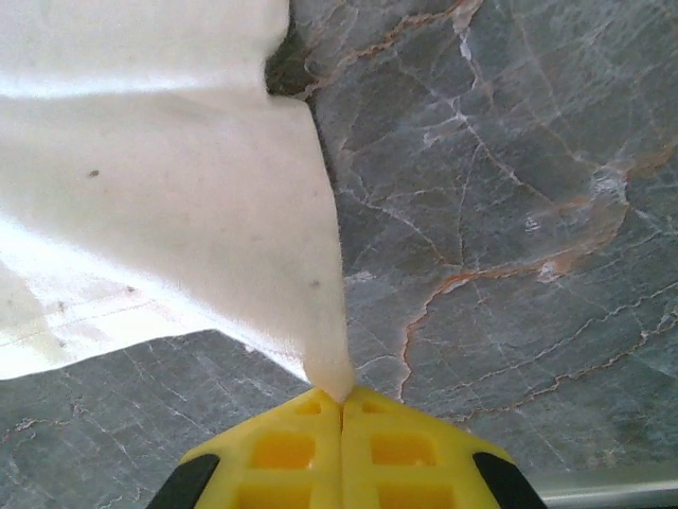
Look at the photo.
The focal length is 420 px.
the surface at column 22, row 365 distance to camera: 17cm
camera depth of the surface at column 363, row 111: 10cm
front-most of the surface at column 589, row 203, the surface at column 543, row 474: the surface at column 589, row 203
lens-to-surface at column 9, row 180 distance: 12cm
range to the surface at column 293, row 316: 11cm
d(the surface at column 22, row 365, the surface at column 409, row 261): 16cm
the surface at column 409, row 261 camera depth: 12cm
